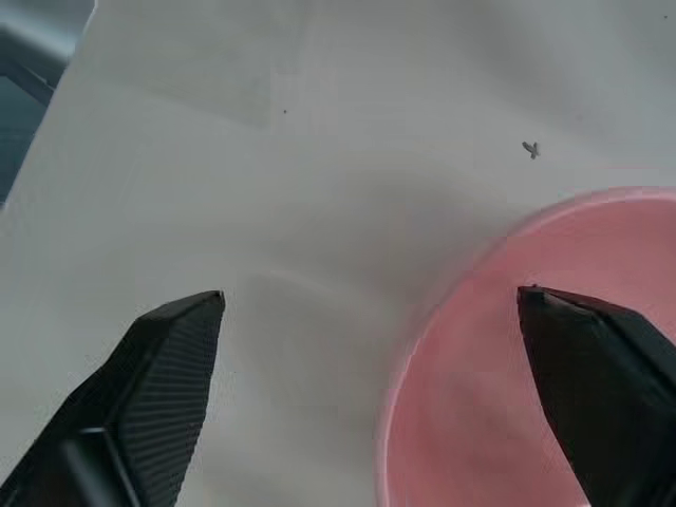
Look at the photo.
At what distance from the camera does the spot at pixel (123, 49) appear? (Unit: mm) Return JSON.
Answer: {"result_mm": 137}
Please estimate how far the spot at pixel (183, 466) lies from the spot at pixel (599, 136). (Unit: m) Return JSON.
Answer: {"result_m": 0.180}
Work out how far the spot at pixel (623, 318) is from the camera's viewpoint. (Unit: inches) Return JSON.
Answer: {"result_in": 2.8}
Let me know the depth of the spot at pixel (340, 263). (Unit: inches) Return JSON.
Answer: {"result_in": 5.6}
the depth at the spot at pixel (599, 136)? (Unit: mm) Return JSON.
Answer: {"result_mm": 163}
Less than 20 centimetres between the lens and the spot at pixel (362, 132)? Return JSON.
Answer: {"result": true}
